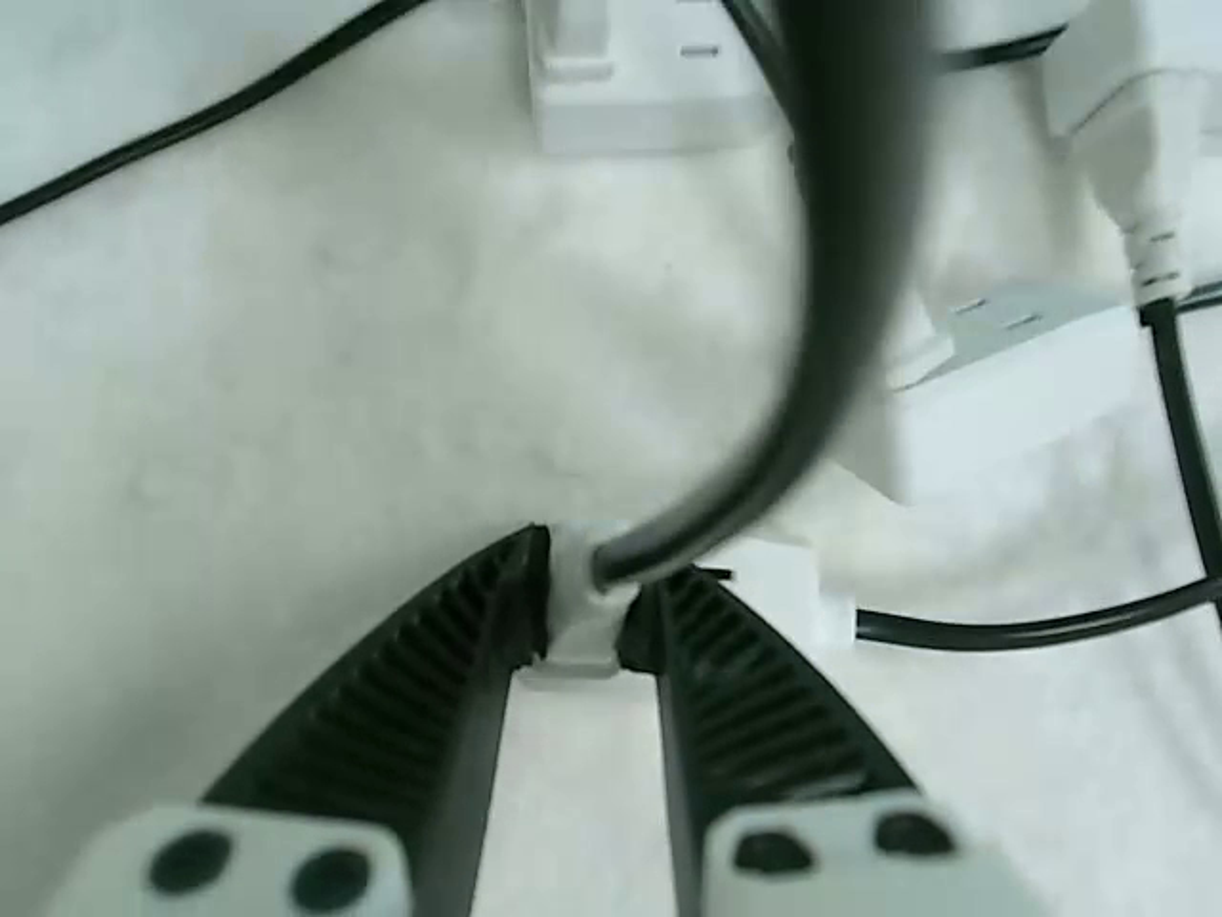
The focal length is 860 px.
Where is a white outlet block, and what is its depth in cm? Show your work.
Location: (631, 75)
Endpoints: (531, 77), (762, 77)
Span in the image = 762 - 531 = 231 px
Actual span ≈ 4.1 cm
Depth = focal length · actual span / span in the image = 860 · 4.1 / 231 = 15.3 cm
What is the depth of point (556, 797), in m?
0.14
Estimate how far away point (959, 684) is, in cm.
15.2
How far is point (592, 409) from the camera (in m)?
0.16
